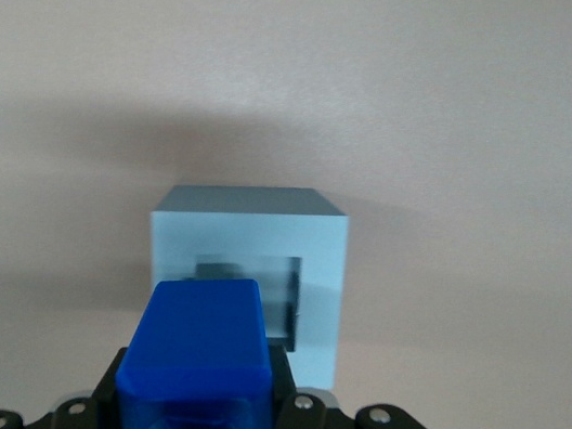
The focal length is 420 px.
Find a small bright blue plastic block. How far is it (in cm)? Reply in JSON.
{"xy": [194, 377], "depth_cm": 12.1}
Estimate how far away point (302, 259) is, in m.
0.191
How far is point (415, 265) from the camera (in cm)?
27.5
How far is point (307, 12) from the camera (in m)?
0.245
